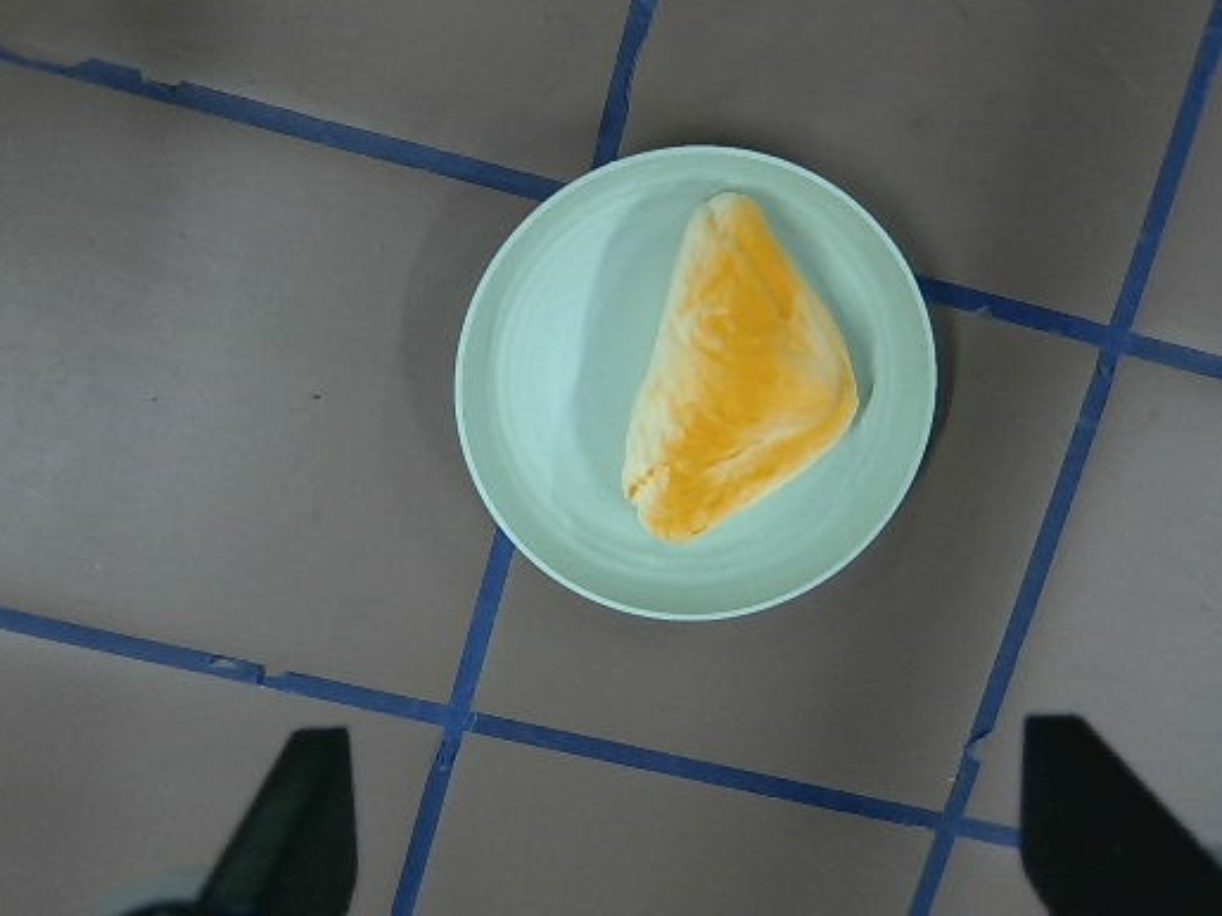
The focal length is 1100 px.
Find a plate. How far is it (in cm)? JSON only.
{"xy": [563, 312], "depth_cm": 46.3}
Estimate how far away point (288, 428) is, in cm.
47.1
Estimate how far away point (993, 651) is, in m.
0.505
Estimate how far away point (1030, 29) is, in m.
0.461
